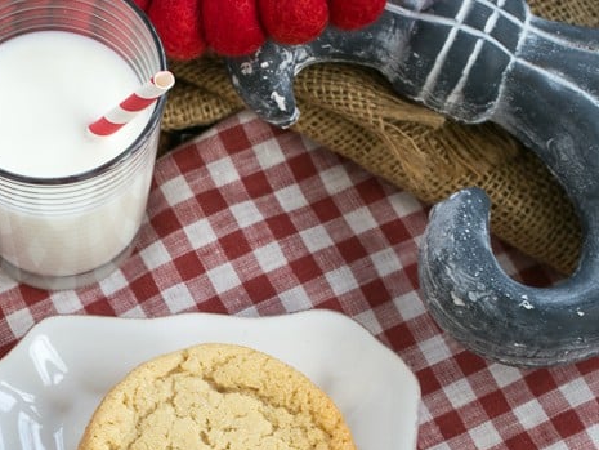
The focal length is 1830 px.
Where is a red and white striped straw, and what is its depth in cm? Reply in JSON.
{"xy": [133, 105], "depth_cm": 55.9}
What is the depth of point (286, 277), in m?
0.644
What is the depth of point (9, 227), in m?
0.599
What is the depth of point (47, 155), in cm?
57.8
